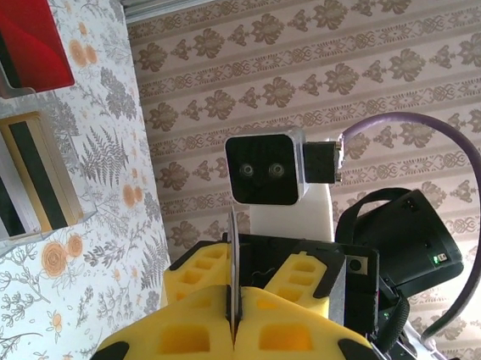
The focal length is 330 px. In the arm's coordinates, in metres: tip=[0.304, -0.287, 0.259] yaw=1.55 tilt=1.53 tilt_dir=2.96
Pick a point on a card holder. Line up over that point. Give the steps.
Card holder: pixel (6, 12)
Where the gripper would land: left of the image
Offset right in the image ~ -0.086 m (measured in the arm's xy plane; from this camera angle, the point appears right of the landing spot)
Offset up in the image ~ 0.205 m
Image right, in the arm's axes = (cos(yaw), sin(yaw)) = (cos(1.55), sin(1.55)) = (0.021, 1.000)
Image up, in the arm's axes = (-sin(yaw), cos(yaw)) = (-1.000, 0.021)
Move = offset right * image right + offset up * image up = -0.086 * (0.021, 1.000) + 0.205 * (-1.000, 0.021) = (-0.207, -0.082) m
New position = tip + move = (0.304, -0.287) + (-0.207, -0.082) = (0.097, -0.369) m
Distance to move = sqrt((-0.207)**2 + (-0.082)**2) = 0.223 m
Lined up already (within 0.02 m)? 0.223 >= 0.02, so no
